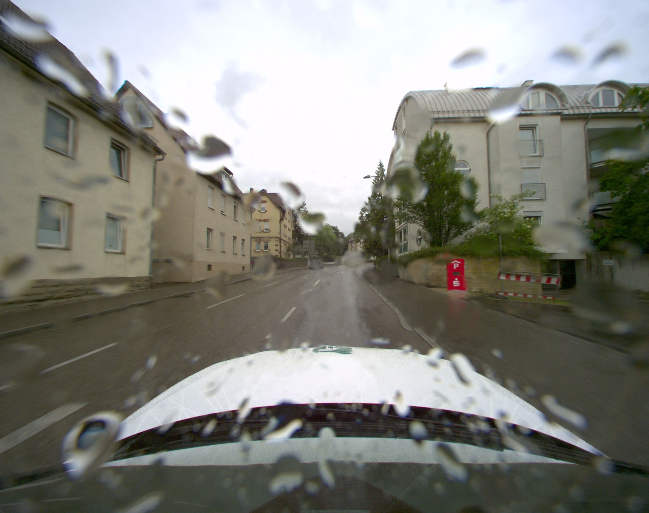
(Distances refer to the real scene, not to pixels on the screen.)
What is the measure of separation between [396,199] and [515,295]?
839 centimetres

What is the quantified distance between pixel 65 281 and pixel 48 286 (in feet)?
1.58

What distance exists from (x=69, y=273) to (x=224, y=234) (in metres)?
11.7

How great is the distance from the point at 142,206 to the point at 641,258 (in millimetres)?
25490

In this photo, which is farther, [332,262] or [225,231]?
[332,262]

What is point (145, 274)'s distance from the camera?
11523 mm

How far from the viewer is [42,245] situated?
7.61 metres

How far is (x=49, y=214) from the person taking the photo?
7971mm

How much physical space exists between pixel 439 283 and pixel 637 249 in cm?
1141

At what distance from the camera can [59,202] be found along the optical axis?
26.4ft

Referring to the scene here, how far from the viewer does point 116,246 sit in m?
10.3

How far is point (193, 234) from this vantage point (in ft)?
50.6

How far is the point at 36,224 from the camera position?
735 centimetres

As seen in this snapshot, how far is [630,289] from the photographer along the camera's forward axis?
13.4 meters

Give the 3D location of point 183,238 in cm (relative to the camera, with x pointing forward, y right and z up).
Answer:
(1533, -922, 104)

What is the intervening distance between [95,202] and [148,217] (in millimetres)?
2559

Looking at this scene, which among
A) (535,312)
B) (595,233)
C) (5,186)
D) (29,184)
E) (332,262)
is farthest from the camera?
(332,262)

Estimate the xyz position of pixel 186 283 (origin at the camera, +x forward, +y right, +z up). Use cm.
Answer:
(1499, -877, -174)

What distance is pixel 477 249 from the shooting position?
11334mm

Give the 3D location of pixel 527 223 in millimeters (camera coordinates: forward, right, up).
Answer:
(12428, 10142, 1587)

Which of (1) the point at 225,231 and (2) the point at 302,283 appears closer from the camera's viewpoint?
(2) the point at 302,283

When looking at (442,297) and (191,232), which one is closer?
(442,297)

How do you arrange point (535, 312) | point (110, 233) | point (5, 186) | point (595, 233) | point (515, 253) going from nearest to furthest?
point (5, 186) < point (535, 312) < point (110, 233) < point (515, 253) < point (595, 233)
